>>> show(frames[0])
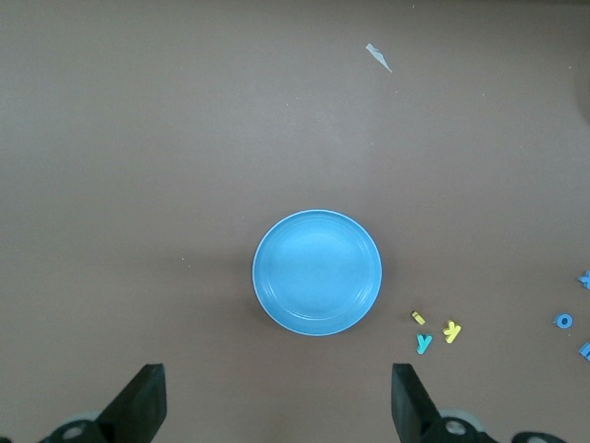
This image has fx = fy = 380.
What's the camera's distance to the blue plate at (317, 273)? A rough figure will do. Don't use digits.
Twenty-four inches
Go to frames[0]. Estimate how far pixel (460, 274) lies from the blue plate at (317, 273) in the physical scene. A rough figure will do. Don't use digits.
Nine inches
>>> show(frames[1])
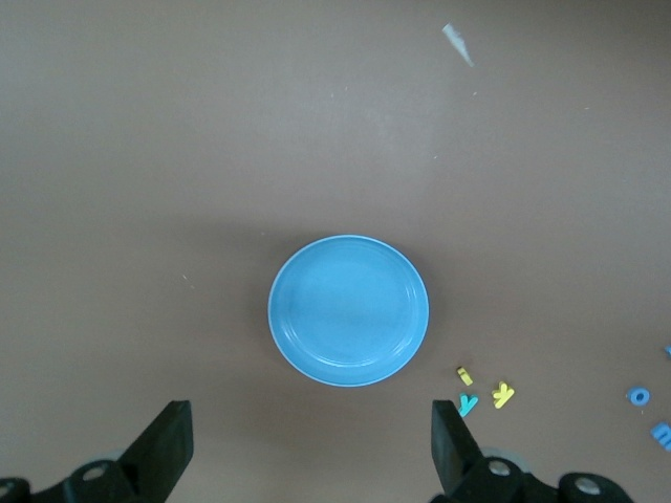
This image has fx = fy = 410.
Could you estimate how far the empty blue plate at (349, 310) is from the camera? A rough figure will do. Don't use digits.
Twenty-one inches
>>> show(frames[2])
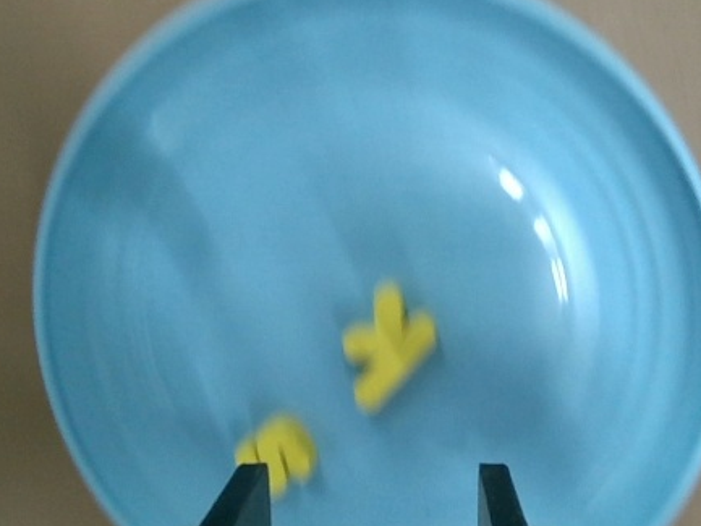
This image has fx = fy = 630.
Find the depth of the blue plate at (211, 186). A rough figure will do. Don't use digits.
Eight inches
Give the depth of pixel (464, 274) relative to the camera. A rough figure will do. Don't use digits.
Seven inches
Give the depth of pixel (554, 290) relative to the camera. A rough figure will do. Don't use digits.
Seven inches
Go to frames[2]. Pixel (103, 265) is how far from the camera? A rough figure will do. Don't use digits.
Eight inches
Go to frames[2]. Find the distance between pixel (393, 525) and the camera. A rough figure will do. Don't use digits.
Eight inches
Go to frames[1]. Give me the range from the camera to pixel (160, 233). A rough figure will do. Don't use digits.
Twenty inches
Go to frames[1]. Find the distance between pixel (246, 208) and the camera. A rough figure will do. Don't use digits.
Twenty inches
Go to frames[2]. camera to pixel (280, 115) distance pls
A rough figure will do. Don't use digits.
Seven inches
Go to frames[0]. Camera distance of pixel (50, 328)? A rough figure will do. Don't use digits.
Twenty-four inches
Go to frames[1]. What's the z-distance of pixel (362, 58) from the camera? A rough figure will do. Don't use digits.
Eighteen inches
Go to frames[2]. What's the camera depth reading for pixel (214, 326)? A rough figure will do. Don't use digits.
Eight inches
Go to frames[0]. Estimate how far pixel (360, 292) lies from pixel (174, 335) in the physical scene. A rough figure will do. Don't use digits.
Twelve inches
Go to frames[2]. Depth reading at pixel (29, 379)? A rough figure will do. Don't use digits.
Nine inches
